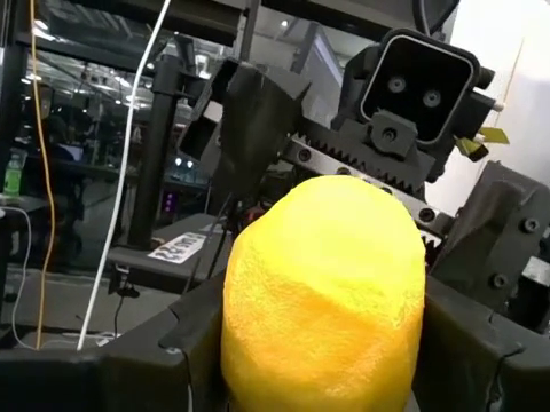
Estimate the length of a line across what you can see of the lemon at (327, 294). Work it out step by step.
Real span ≈ 4.1 cm
Edges: (224, 294), (423, 294)
Span in the image = 423 - 224 = 199 px
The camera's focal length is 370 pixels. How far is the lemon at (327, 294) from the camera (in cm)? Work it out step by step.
Depth = focal length × real span / span in the image = 370 × 4.1 / 199 = 7.6 cm
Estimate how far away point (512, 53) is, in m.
2.482
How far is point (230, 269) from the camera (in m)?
0.079
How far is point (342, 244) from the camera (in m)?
0.074
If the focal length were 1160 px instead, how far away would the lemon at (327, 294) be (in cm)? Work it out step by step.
Depth = focal length × real span / span in the image = 1160 × 4.1 / 199 = 23.9 cm
